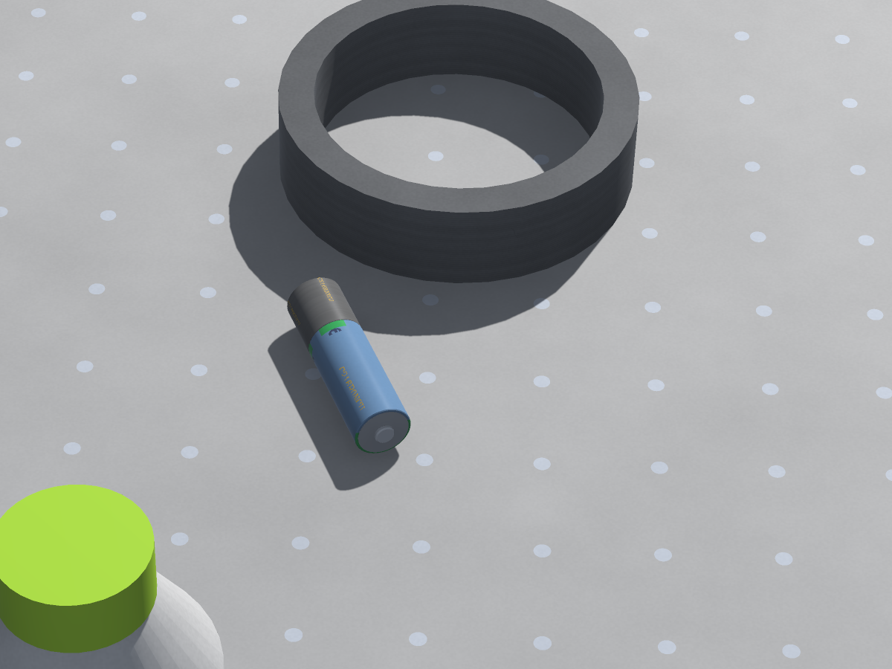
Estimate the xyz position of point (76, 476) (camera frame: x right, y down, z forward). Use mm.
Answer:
(-88, 34, 721)

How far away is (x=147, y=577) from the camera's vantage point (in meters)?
0.551

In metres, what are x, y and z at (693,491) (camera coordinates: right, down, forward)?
(0.059, 0.038, 0.723)

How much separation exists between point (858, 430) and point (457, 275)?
11.0 centimetres

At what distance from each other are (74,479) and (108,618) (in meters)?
0.176

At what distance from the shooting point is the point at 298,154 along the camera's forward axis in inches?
30.53

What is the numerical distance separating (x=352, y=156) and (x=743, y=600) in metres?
0.159

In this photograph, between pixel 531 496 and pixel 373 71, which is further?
pixel 373 71

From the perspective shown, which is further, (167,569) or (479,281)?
(479,281)

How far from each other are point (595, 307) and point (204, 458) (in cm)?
11.1

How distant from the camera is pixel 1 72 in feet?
2.727

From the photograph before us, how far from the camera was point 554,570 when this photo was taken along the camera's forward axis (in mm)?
703

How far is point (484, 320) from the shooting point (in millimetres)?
764

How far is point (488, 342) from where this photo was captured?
0.758 meters

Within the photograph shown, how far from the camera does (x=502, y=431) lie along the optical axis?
0.736 metres

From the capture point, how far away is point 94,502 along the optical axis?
1.837ft

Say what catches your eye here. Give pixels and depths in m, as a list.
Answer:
- battery (348,366): 0.731 m
